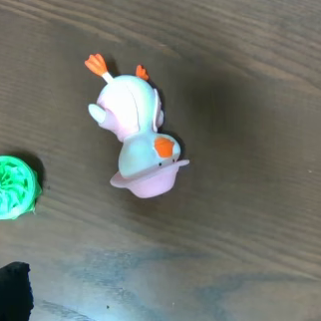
distance, fingertips to the small round green ribbed disc at (4, 185) (mm): 215
